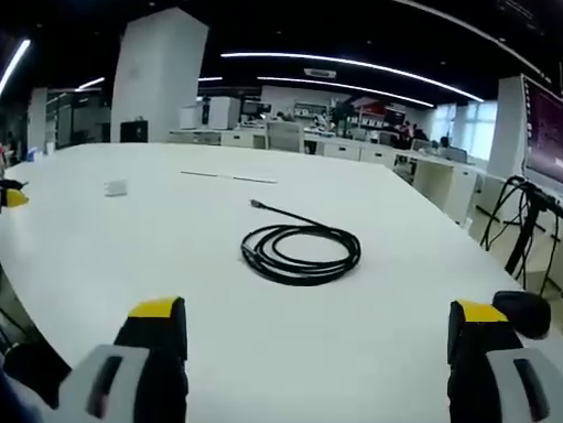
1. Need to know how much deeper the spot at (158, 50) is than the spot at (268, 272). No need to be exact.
205 centimeters.
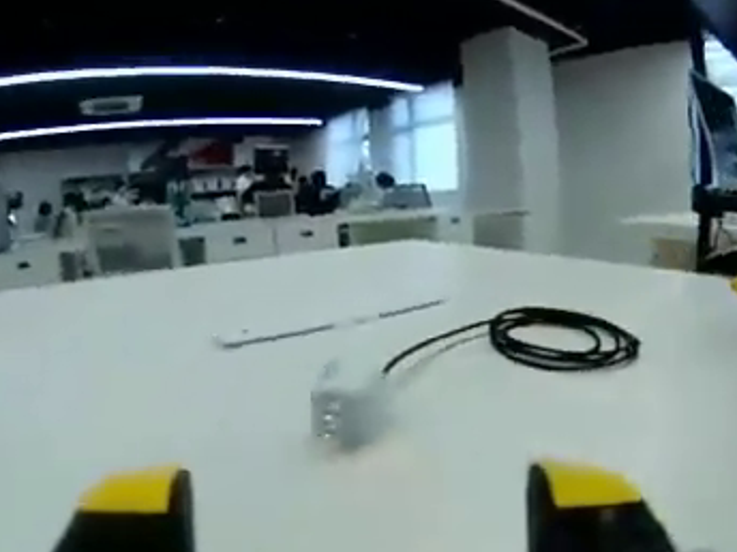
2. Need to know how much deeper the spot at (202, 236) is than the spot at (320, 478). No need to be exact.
205 centimeters.
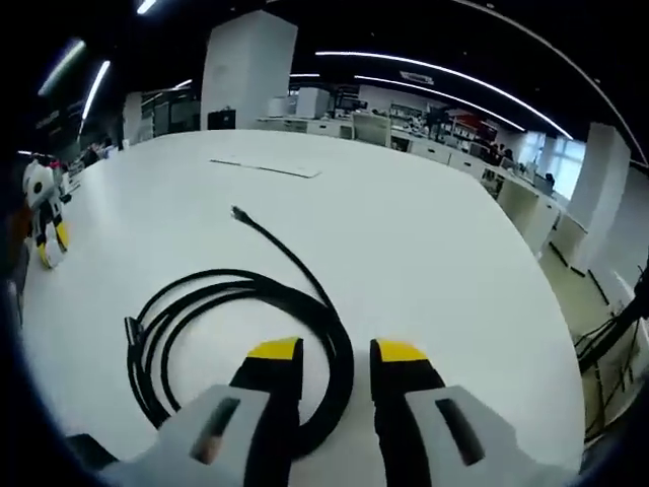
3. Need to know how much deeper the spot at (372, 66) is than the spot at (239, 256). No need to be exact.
388 centimeters.
